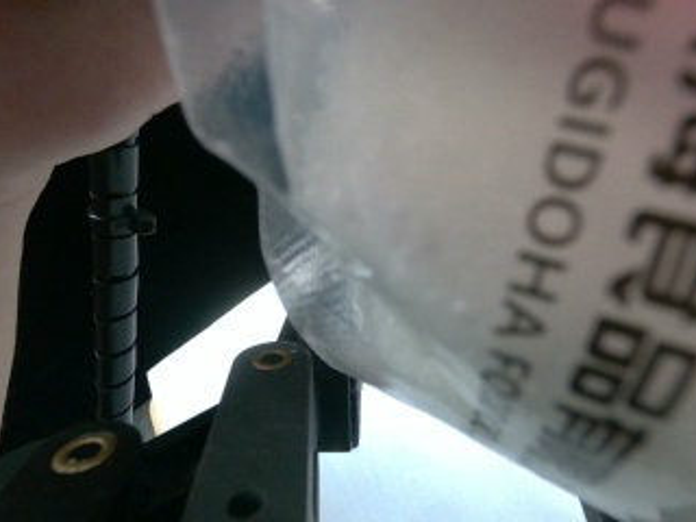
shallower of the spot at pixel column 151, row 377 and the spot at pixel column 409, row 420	the spot at pixel column 409, row 420
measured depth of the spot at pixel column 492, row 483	8.7 inches
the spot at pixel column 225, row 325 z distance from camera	16.4 inches
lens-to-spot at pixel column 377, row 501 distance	9.5 inches
